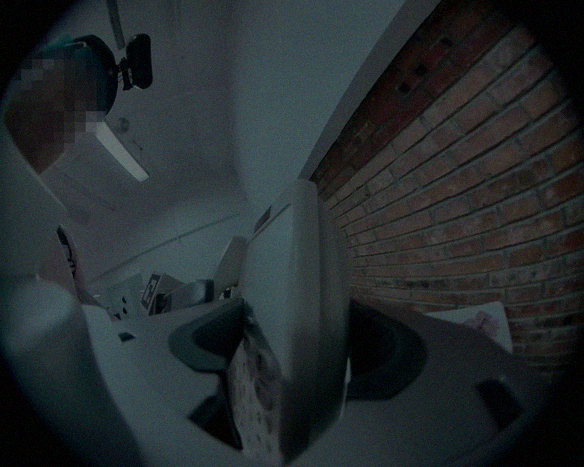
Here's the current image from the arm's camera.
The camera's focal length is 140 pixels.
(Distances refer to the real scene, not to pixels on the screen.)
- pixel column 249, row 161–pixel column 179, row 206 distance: 192cm
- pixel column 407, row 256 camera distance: 41cm
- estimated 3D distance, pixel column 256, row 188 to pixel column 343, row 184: 111cm
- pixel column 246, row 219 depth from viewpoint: 240cm
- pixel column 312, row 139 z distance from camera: 44cm
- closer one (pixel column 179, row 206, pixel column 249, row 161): pixel column 249, row 161
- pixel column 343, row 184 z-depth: 58cm
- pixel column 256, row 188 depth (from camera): 146cm
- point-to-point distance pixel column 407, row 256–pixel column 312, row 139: 54cm
